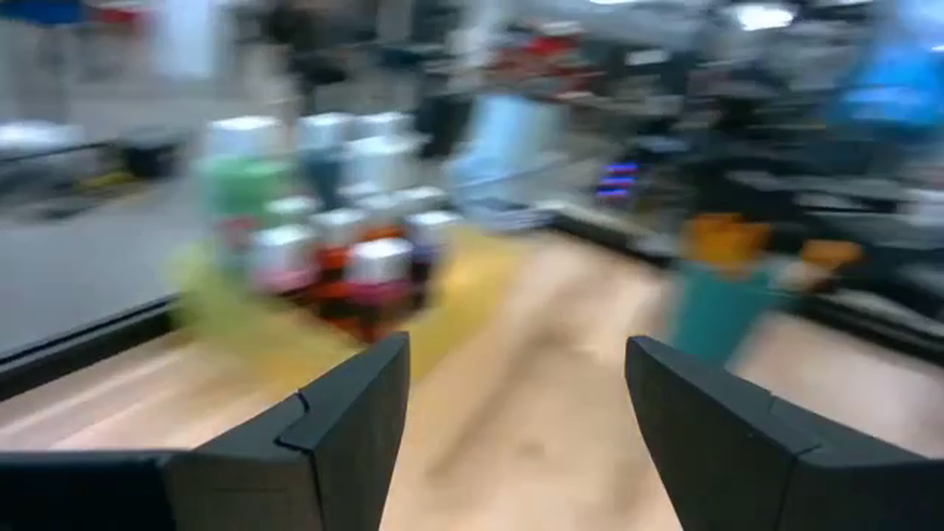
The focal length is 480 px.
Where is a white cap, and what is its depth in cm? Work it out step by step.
Location: (378, 263)
Opposite edges: (379, 241), (379, 282)
Span in pixels = 282 − 241 = 41 px
True span ≈ 3.0 cm
Depth = focal length × true span ÷ span in pixels = 480 × 3.0 ÷ 41 = 35.1 cm
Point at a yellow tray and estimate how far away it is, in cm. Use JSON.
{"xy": [257, 331], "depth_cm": 32.2}
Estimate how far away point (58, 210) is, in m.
2.025
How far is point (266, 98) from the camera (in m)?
3.702
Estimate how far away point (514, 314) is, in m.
0.414
